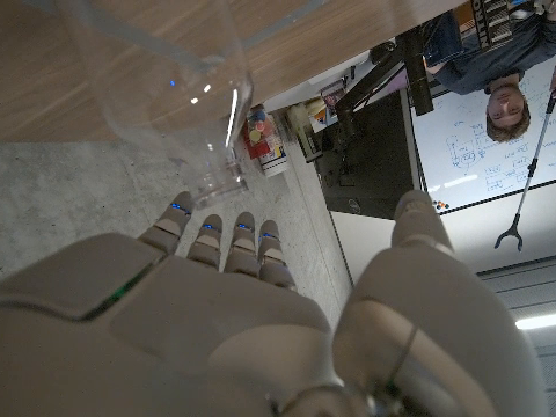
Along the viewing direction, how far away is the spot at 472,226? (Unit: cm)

191.6 cm

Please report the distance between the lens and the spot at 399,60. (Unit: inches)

20.9 in

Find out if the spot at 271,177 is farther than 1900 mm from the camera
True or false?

False

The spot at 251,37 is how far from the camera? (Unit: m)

0.289 m

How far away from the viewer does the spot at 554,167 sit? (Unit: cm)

168.7 cm

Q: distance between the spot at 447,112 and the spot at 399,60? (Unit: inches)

59.8 in

